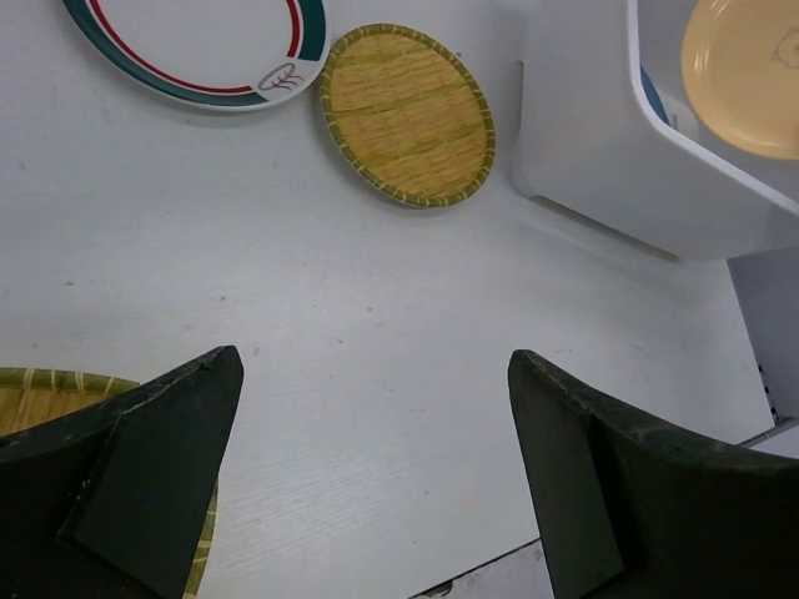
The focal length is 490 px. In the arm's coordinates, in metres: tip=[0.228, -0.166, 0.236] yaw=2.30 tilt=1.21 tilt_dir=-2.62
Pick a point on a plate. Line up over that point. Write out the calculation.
Plate: at (231, 55)
Going straight down, the gripper lands at: (229, 404)
Error right in the image ≈ -0.026 m
Error up in the image ≈ 0.275 m
Image right, in the arm's axes = (cos(yaw), sin(yaw)) = (cos(2.30), sin(2.30)) = (-0.666, 0.746)
Image up, in the arm's axes = (-sin(yaw), cos(yaw)) = (-0.746, -0.666)
Move = error right * image right + error up * image up = -0.026 * (-0.666, 0.746) + 0.275 * (-0.746, -0.666) = (-0.188, -0.203) m
New position = tip + move = (0.228, -0.166) + (-0.188, -0.203) = (0.040, -0.369) m
Distance to move = sqrt((-0.188)^2 + (-0.203)^2) = 0.277 m
Lined up before the move (within 0.02 m)? 0.277 >= 0.02, so no
